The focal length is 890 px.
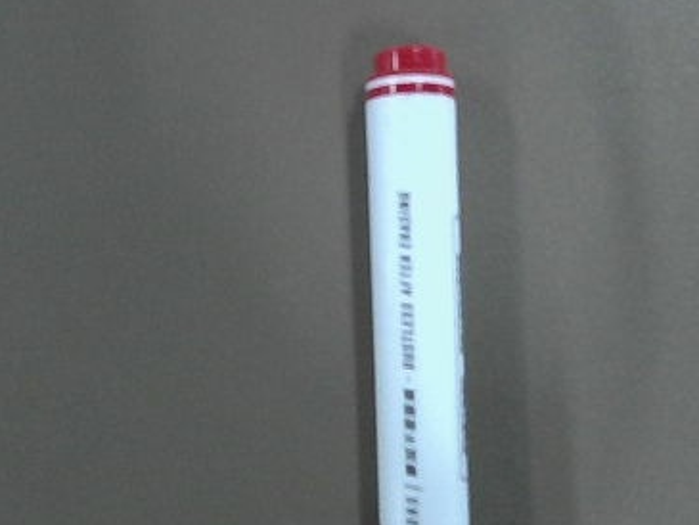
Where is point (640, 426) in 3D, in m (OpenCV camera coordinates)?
(0.052, 0.029, 0.158)

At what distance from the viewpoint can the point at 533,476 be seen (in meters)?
0.159

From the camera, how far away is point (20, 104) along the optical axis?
16.5 centimetres

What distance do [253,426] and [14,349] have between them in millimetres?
45

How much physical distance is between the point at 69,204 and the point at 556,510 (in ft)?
0.340

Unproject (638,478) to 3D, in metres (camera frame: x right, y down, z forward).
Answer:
(0.052, 0.039, 0.158)

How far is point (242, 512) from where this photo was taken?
6.35 inches

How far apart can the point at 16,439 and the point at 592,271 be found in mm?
108

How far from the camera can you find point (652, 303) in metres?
0.159

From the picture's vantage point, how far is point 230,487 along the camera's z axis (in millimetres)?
161

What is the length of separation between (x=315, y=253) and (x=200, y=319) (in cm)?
2.4

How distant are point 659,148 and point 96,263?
0.104 meters

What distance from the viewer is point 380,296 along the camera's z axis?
15.0 centimetres

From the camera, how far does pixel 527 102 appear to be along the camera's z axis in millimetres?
161

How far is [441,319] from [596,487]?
4.4 centimetres

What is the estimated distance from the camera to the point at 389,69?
5.93 inches

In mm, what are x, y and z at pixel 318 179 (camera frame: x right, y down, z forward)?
(-6, -15, 162)

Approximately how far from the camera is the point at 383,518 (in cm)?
15.0
